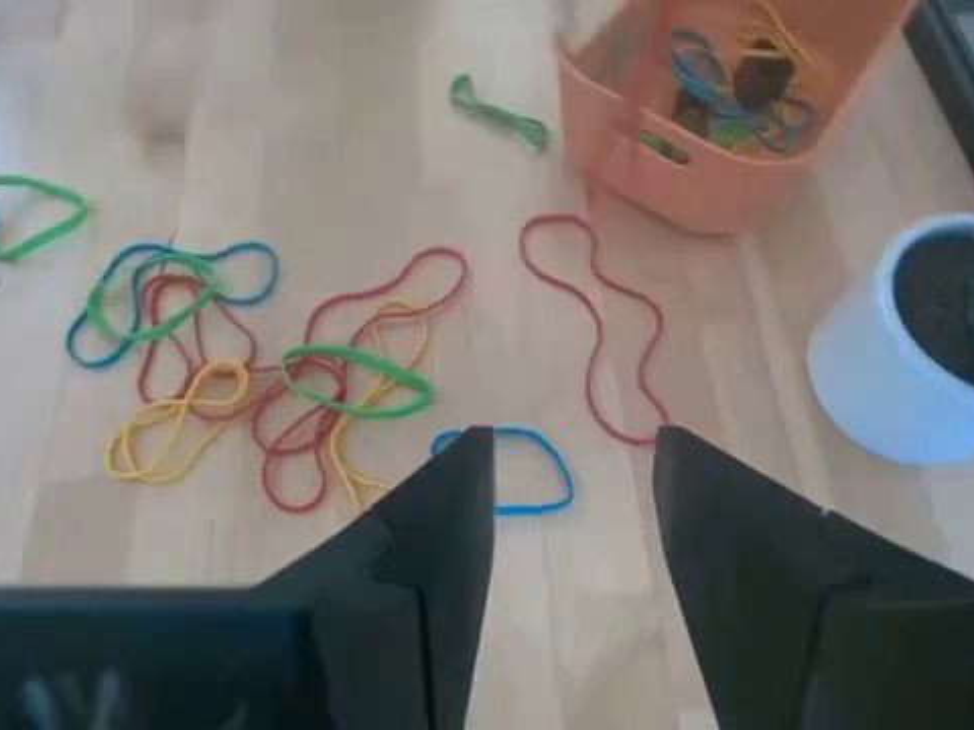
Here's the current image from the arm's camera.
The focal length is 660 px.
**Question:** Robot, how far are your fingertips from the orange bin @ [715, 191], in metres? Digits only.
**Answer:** 0.262

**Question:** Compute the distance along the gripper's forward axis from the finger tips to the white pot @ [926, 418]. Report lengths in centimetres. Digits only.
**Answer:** 16.2

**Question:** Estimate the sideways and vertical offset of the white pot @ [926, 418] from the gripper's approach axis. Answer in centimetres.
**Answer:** 17.2 right; 6.8 down

